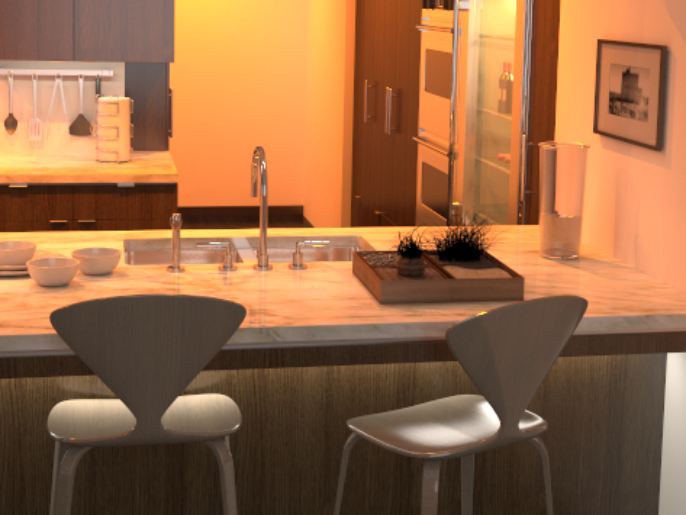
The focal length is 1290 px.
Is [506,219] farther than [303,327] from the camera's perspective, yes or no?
Yes

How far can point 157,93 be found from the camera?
6.29 meters

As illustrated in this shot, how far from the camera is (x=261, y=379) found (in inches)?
135

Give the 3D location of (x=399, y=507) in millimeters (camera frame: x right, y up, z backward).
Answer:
(156, -675, -3564)

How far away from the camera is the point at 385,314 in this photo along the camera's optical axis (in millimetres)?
3220

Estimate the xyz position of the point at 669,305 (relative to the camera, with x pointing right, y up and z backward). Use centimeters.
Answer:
(86, -13, -336)

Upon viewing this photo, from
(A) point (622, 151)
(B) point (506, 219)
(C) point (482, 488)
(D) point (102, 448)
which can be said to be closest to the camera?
(D) point (102, 448)

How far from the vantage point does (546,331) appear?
2.89 metres

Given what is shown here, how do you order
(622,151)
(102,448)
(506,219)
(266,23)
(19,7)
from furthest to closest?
(266,23) → (19,7) → (506,219) → (622,151) → (102,448)

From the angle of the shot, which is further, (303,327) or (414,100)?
(414,100)

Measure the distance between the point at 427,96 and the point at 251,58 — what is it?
3617 mm

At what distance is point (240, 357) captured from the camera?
10.1 ft

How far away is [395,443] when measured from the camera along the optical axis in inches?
119

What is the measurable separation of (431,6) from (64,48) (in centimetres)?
175

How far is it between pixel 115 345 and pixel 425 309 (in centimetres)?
82

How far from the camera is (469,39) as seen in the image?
5568mm

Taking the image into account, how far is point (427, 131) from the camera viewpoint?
6.43 meters

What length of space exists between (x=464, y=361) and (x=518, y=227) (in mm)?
1713

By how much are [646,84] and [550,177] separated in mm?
412

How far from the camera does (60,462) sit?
330 cm

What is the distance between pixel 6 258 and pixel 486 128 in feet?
8.00

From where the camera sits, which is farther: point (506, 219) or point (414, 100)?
point (414, 100)

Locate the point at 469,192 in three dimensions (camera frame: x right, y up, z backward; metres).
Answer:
(0.56, 0.29, -5.70)
